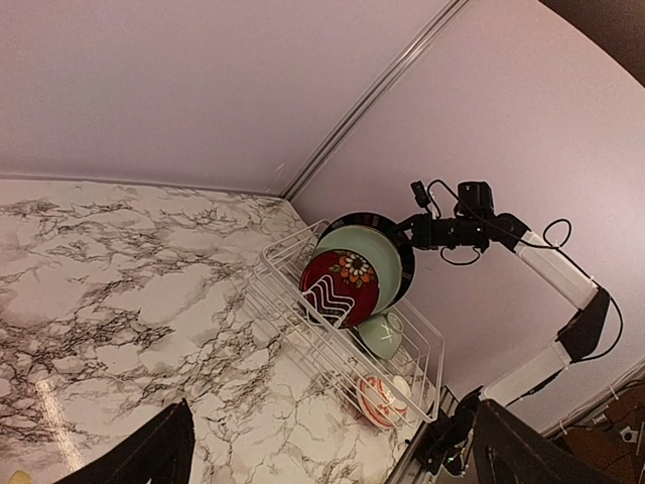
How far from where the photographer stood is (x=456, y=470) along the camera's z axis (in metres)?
0.587

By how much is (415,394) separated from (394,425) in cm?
21.3

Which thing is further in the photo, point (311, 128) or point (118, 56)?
point (311, 128)

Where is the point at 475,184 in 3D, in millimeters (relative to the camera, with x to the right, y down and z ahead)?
(291, -128, 627)

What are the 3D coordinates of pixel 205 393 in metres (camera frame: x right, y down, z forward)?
(-0.164, 0.192, 0.403)

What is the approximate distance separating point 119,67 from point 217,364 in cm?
48.1

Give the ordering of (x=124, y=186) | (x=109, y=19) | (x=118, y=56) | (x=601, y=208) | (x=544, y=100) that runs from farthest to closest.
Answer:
1. (x=544, y=100)
2. (x=601, y=208)
3. (x=124, y=186)
4. (x=118, y=56)
5. (x=109, y=19)

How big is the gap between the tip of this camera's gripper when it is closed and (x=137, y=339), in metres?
0.394

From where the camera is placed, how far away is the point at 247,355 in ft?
1.647

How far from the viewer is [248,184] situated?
2.909 ft

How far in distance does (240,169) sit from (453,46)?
66.4cm

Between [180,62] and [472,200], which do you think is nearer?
[180,62]

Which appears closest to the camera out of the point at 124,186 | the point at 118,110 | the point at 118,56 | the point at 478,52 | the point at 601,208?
the point at 118,56

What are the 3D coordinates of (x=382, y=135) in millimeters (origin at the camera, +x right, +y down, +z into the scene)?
(148, -312, 900)

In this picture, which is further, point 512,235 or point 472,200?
point 472,200

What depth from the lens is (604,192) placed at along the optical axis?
2.022 ft

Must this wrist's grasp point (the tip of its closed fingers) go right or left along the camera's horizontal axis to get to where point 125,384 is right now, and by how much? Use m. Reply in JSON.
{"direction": "left", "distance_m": 0.243}

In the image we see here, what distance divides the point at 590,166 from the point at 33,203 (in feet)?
3.646

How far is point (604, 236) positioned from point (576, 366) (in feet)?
1.085

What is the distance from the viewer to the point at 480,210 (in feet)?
1.998

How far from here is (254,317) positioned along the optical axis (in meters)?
0.574

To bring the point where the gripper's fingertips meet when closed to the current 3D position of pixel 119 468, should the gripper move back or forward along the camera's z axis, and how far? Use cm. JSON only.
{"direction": "back", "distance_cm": 3.8}

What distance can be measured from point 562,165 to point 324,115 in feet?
2.050

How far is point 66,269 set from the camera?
37.0cm

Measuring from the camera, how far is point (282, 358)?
1.800ft

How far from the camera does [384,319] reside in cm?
71.2

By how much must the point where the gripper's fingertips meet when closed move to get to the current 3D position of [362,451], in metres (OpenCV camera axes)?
(0.055, 0.286, 0.407)
